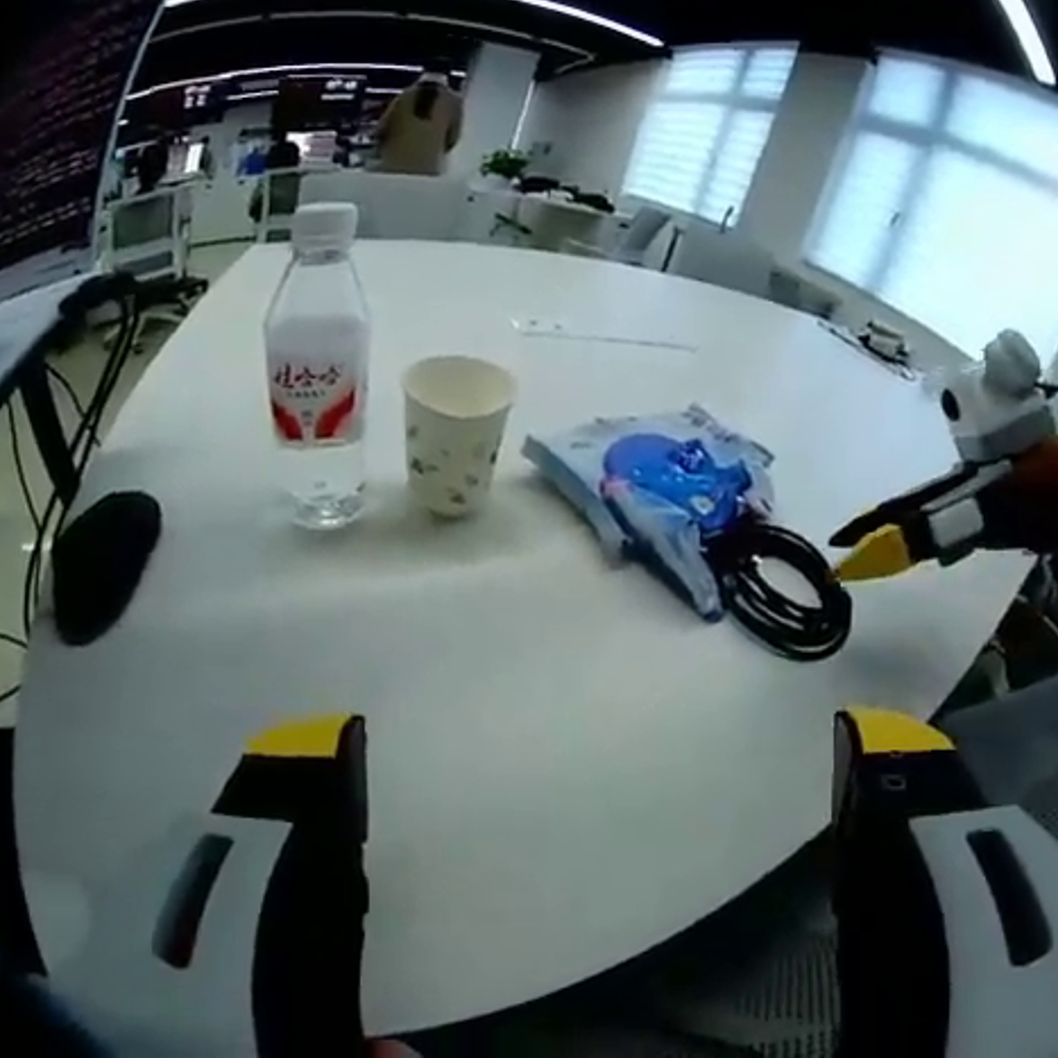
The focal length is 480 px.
When you look at this photo, can you tell me which of the two, the bottle or the paper cup, is positioned farther away from the camera that took it? paper cup
How long would the paper cup be if I held it up to a ruler, in cm? 9.4
